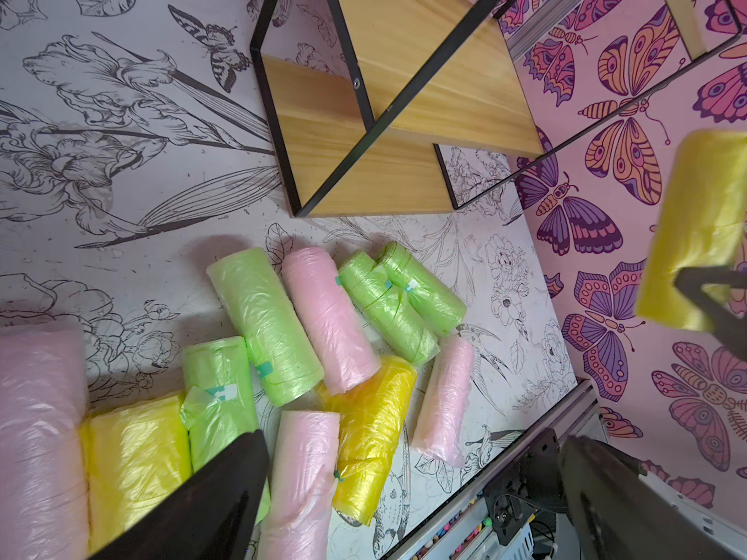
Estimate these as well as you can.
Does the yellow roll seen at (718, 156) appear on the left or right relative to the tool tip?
right
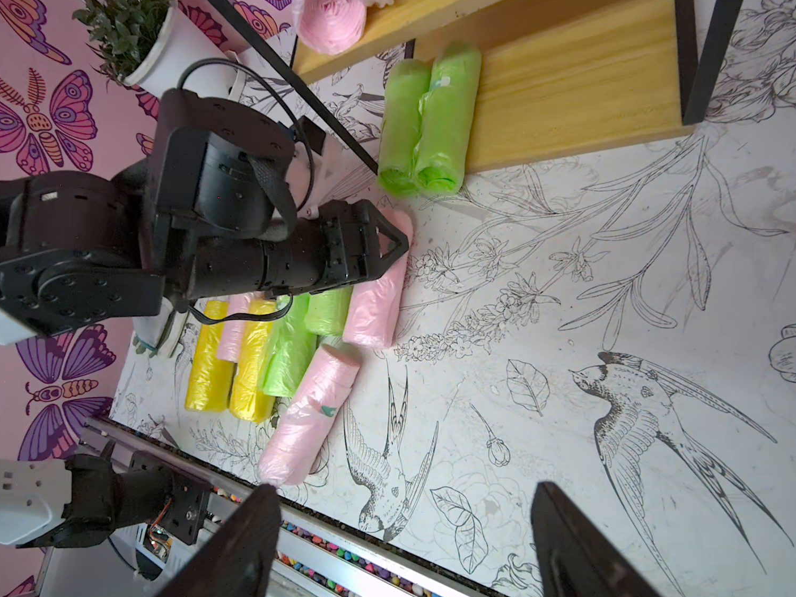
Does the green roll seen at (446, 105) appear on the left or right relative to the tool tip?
right
